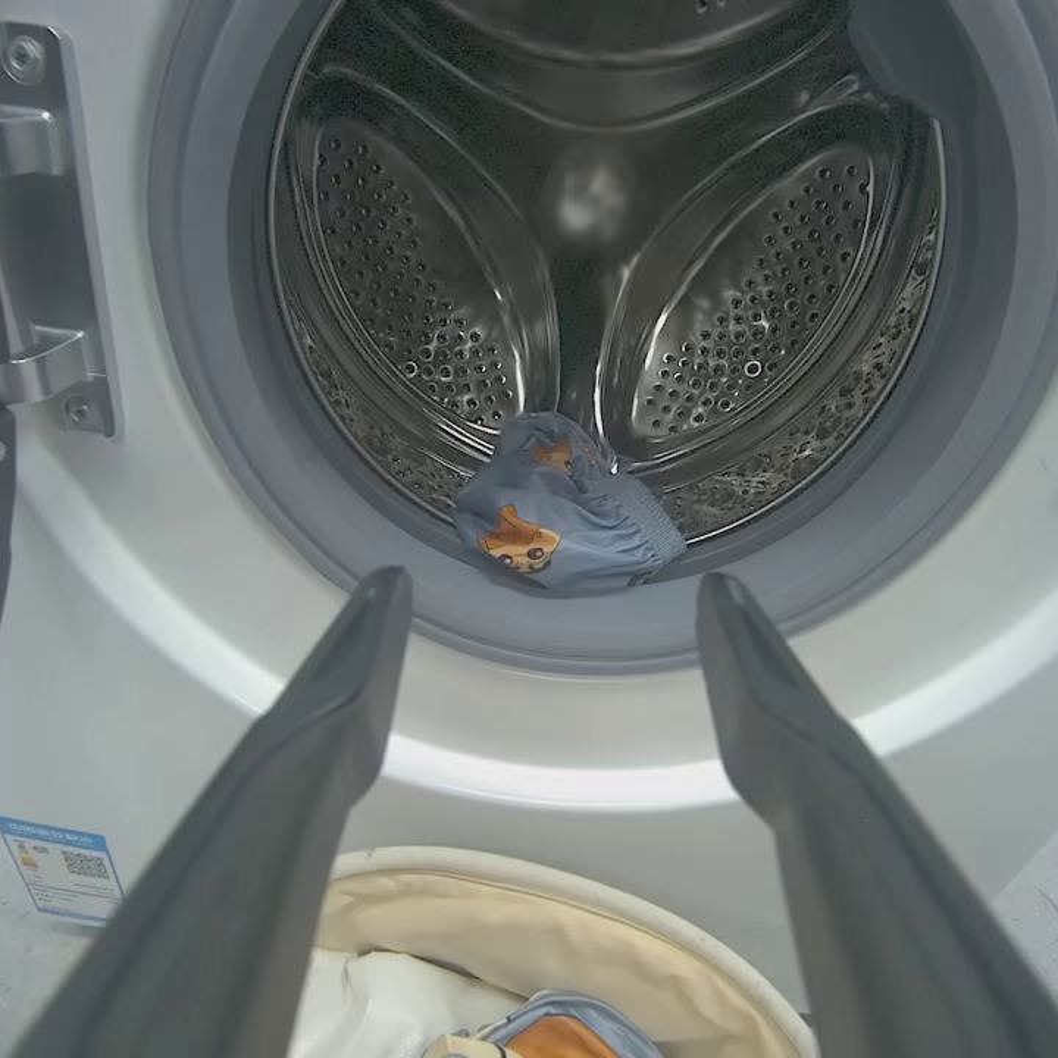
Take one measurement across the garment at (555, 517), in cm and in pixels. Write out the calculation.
Actual size ≈ 11.1 cm
Opposite edges: (484, 465), (640, 580)
Size in the image = √((640 - 484)² + (580 - 465)²) = 194 px
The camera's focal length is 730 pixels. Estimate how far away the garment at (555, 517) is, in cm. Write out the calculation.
Distance from the camera = focal length · actual size / size in the image = 730 · 11.1 / 194 = 41.8 cm
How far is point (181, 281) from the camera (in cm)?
25.8
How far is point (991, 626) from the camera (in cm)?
33.3
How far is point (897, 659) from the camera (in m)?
0.347
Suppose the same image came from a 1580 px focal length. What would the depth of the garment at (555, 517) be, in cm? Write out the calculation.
Distance from the camera = focal length · actual size / size in the image = 1580 · 11.1 / 194 = 90.4 cm
